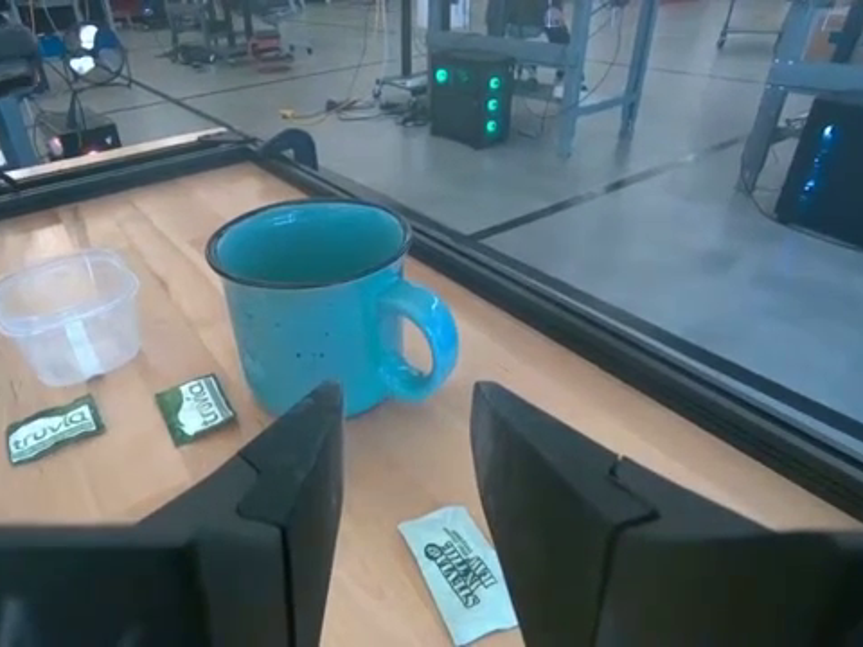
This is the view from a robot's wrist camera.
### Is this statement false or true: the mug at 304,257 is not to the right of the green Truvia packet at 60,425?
false

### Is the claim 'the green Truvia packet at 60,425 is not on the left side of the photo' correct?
no

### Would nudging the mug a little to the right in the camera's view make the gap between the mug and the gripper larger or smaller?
smaller

